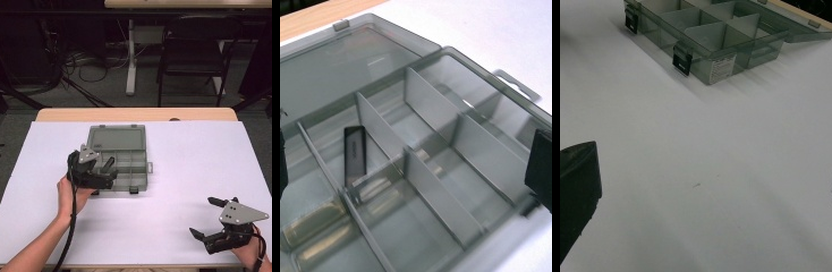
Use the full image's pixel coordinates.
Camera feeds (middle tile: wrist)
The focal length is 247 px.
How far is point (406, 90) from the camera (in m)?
0.216
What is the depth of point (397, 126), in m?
0.215
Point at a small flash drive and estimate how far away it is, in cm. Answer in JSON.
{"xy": [355, 155], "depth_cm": 19.2}
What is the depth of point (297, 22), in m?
0.346
